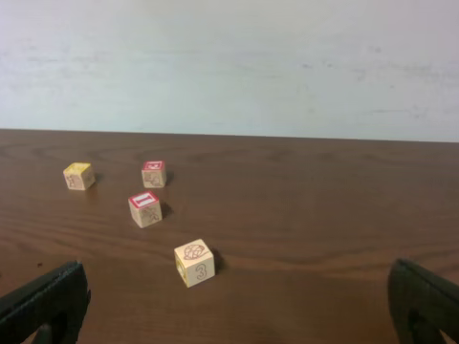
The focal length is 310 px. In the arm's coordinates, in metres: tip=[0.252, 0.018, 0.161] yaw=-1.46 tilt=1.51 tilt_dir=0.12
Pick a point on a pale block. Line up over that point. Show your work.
Pale block: pixel (193, 253)
Going straight down, the gripper lands: below the picture
Offset right in the picture ~ -0.046 m
Offset up in the picture ~ 0.162 m
Picture right, in the arm's axes = (cos(yaw), sin(yaw)) = (cos(-1.46), sin(-1.46)) = (0.111, -0.994)
Picture up, in the arm's axes = (-sin(yaw), cos(yaw)) = (0.994, 0.111)
Move = offset right * picture right + offset up * picture up = -0.046 * (0.111, -0.994) + 0.162 * (0.994, 0.111) = (0.156, 0.064) m
Target = tip + move = (0.252, 0.018) + (0.156, 0.064) = (0.408, 0.082) m
Length of the move = sqrt(0.156**2 + 0.064**2) = 0.169 m
Lined up before the move (within 0.02 m)? 0.169 >= 0.02, so no
